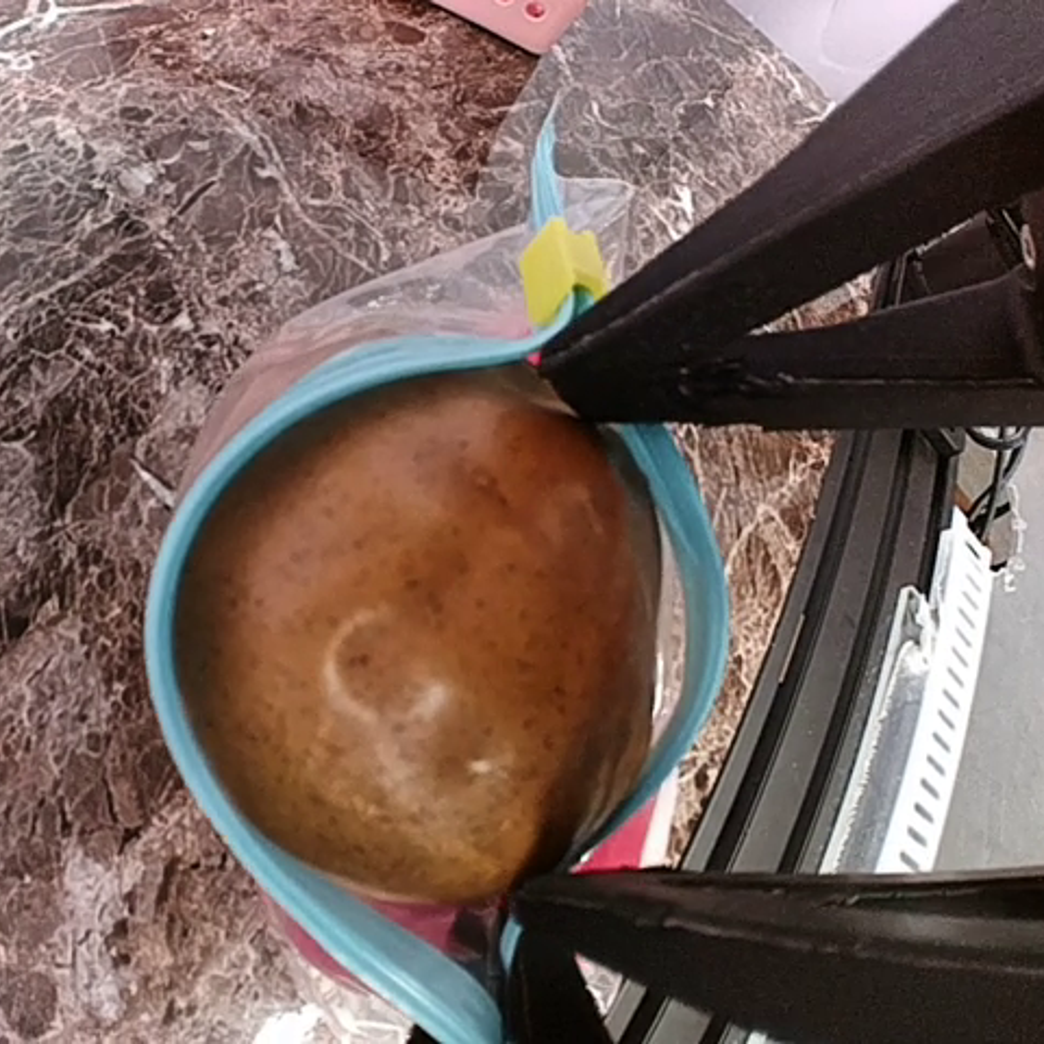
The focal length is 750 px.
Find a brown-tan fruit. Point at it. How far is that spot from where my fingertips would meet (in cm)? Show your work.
Where the fingertips would meet: pixel (505, 919), depth ≈ 9.2 cm
Brown-tan fruit: pixel (416, 592), depth ≈ 6.2 cm
Ahead = object depth - fingertip depth = 6.2 - 9.2 = -3.0 cm
Right of the fingertips ≈ -0.8 cm
Down from the fingertips ≈ -4.8 cm
Straight-line distance = √(ahead² + right² + down²) = √((-3.0)² + (-0.8)² + (-4.8)²) = 5.7 cm
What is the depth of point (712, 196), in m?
0.301
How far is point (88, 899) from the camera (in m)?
0.130
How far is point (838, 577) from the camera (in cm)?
26.0
